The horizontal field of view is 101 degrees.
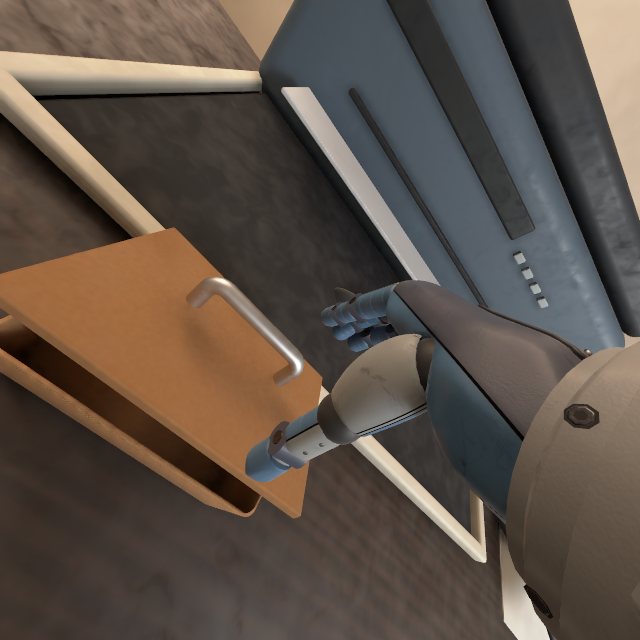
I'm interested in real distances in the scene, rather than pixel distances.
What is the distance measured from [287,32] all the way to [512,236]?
26.30 inches

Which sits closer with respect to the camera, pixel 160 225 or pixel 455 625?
pixel 160 225

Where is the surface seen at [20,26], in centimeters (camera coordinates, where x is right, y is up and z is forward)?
(-37.2, 36.5, 32.4)

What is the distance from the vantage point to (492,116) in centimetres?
51.2

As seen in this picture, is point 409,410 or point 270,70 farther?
point 270,70

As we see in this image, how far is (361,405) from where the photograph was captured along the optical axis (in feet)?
0.270

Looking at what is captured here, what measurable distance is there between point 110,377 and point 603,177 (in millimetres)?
857

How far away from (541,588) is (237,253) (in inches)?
17.00

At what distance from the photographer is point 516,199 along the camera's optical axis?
572 millimetres

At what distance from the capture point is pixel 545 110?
0.504 m

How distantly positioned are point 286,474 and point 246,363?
99 millimetres

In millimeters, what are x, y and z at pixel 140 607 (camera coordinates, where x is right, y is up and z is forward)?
(-159, -255, 231)

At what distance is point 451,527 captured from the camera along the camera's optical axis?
0.538m

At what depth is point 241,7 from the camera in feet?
5.939

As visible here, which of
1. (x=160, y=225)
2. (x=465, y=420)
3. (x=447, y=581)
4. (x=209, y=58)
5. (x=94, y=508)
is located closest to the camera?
(x=465, y=420)

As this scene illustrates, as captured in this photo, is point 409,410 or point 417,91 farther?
point 417,91

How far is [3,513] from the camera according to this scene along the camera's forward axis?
0.199 m

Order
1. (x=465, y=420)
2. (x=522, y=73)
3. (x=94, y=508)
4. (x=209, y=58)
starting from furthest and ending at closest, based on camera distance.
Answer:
(x=209, y=58) > (x=522, y=73) > (x=94, y=508) > (x=465, y=420)

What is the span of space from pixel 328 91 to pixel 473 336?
2.387 feet

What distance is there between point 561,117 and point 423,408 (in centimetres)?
73.4

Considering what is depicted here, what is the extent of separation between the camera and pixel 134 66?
379mm

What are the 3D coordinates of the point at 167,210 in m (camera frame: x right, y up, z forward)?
(-0.207, 0.149, 0.354)

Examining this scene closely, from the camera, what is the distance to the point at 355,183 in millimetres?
553
